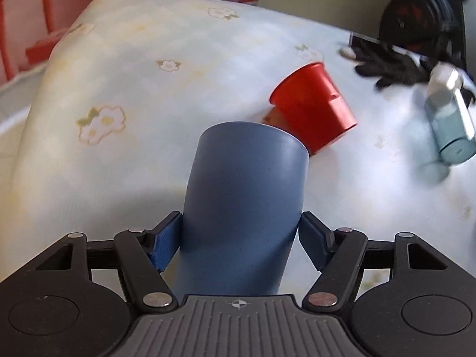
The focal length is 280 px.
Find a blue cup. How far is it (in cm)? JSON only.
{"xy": [243, 197], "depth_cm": 12.0}
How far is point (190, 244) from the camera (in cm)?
12.3
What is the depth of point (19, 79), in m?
0.57
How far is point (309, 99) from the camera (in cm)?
23.6
